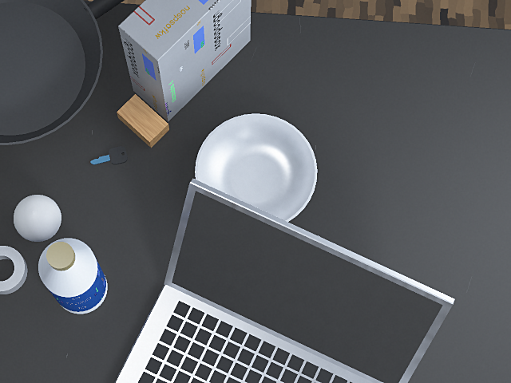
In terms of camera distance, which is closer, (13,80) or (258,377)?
(258,377)

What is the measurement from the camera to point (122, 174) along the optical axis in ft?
4.897

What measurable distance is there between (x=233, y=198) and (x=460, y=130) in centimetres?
37.1

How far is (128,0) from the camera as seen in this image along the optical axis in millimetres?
2472

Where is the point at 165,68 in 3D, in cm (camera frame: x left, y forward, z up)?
(10.3, 135.7, 14.2)

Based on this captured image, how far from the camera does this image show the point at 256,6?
247.2 cm

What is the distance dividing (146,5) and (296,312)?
39.3 centimetres

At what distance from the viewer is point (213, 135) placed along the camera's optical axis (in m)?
1.474

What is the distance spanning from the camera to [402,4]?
8.132ft

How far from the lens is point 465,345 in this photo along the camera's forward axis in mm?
1437

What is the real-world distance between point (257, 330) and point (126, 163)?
27.2cm

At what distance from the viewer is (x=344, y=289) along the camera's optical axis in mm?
1317

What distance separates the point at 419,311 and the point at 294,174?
11.01 inches

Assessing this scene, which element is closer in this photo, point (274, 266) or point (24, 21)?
point (274, 266)

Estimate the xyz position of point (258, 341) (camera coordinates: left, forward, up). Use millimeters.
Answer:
(-3, 1422, -180)

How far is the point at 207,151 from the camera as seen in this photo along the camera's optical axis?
1.476 metres

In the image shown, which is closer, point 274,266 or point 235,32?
point 274,266

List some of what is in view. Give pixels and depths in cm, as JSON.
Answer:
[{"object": "bowl", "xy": [259, 163], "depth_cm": 149.5}, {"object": "box", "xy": [181, 47], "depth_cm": 135.0}]
